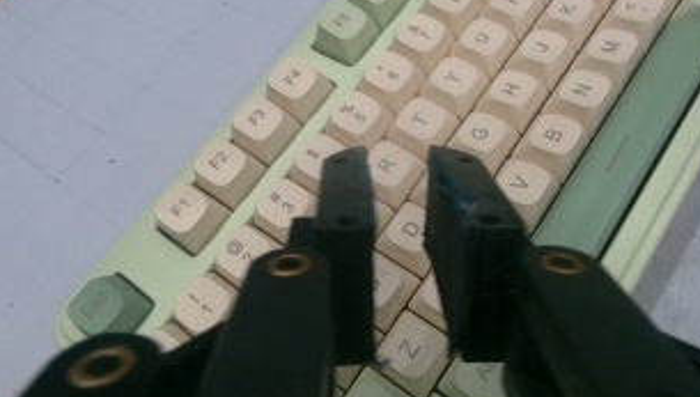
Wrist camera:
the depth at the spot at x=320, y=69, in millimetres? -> 183 millimetres
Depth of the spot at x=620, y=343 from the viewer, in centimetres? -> 6 centimetres
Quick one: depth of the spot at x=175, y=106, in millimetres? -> 238 millimetres
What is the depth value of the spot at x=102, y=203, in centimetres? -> 22 centimetres
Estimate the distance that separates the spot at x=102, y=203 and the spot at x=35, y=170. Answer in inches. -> 2 inches
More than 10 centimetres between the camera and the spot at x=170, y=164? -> Yes
